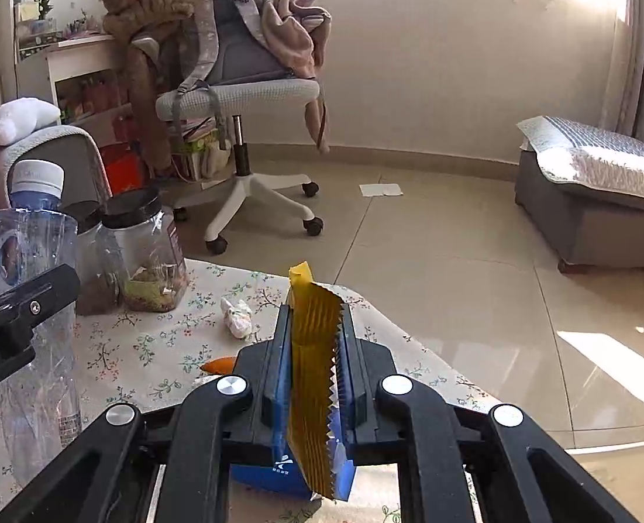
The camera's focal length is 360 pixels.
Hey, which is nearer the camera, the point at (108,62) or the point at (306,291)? point at (306,291)
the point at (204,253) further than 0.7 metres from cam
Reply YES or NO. YES.
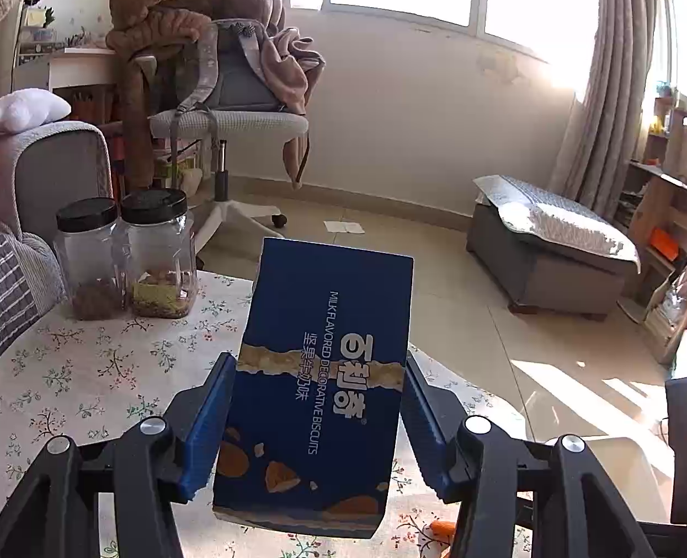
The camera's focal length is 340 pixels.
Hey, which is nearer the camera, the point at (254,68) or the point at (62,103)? point at (62,103)
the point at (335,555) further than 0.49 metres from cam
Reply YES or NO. NO.
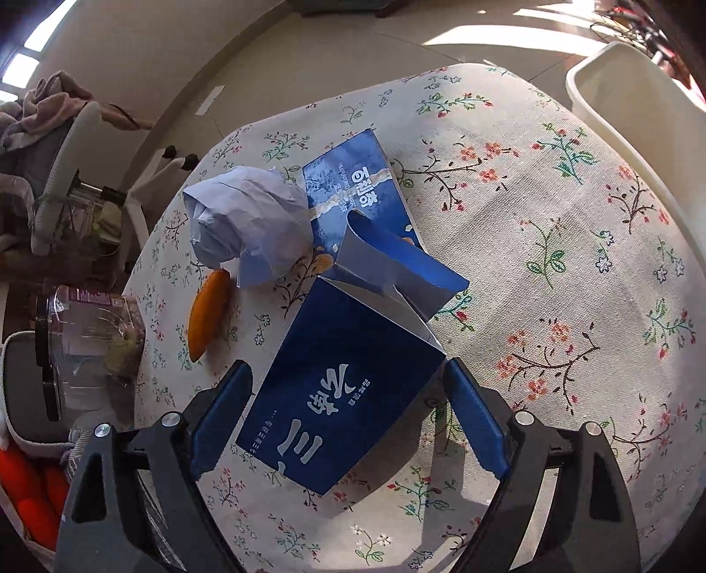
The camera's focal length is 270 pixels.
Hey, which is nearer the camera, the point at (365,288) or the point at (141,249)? point at (365,288)
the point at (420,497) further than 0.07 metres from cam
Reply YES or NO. YES.
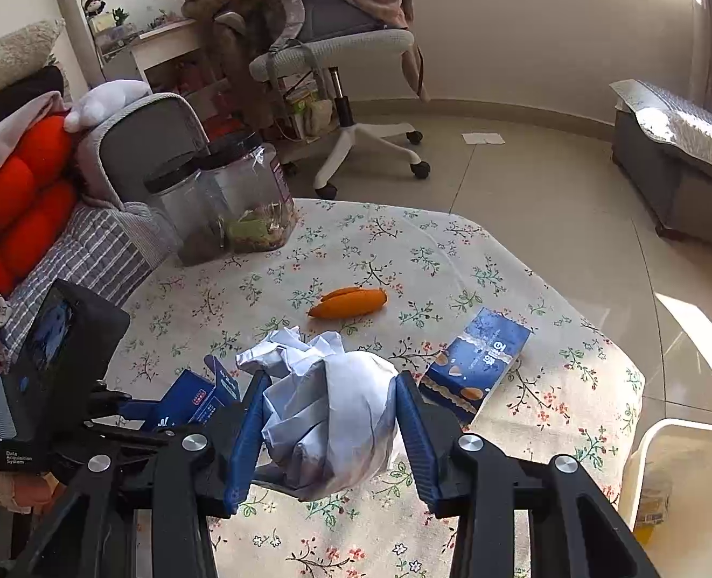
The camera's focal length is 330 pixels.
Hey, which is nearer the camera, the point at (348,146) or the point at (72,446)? point at (72,446)
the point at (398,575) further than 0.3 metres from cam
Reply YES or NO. NO.
